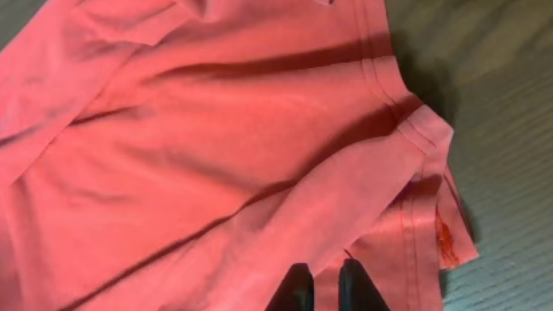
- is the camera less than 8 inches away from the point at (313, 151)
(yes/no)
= no
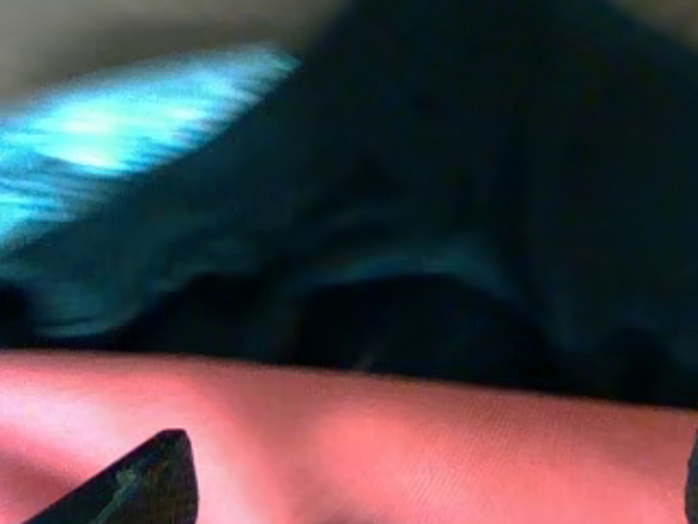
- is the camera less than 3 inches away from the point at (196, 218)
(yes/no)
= no
